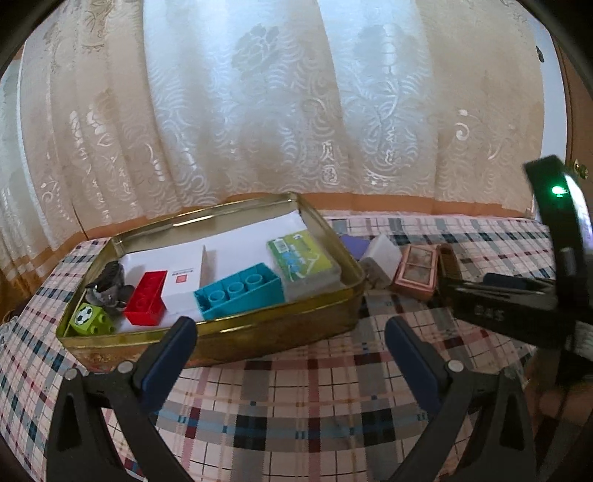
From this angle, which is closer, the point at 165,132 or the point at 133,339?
the point at 133,339

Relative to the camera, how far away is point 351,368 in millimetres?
148

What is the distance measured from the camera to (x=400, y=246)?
27.2cm

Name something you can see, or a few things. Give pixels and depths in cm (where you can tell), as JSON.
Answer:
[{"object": "red brick", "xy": [146, 302], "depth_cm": 18.2}, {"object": "lace curtain", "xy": [297, 111]}, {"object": "teal brick", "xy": [239, 295], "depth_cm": 16.1}, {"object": "green football block", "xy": [91, 319]}, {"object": "white box", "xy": [184, 280], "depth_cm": 20.1}, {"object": "green-white pack", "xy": [302, 260], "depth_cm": 21.2}]

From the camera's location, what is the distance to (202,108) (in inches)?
10.43

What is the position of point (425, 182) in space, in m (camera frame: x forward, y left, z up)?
(0.306, -0.219, 0.115)

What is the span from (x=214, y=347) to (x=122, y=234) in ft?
0.814

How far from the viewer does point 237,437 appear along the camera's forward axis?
109mm

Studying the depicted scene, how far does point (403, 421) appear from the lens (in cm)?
10.7

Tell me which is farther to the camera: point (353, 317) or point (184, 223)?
point (184, 223)

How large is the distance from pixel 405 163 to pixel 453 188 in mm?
114

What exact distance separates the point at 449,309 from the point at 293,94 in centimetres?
30.8

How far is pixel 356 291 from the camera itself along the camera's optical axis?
15.4cm

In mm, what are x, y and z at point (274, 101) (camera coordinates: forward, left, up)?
(256, 21, 205)

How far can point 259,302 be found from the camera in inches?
6.42

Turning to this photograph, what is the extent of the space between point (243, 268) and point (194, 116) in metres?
0.229

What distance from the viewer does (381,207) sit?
1.124 ft

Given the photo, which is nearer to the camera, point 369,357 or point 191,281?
point 369,357
